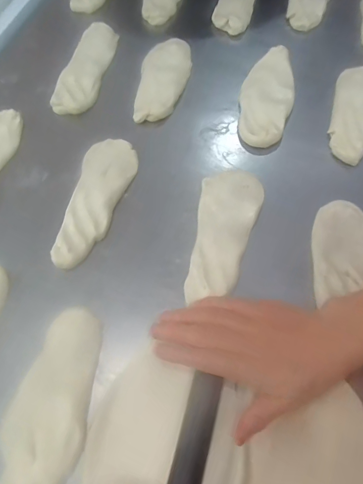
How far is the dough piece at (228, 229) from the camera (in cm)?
43.9
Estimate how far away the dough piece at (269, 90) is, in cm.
52.2
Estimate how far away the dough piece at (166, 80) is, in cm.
54.5
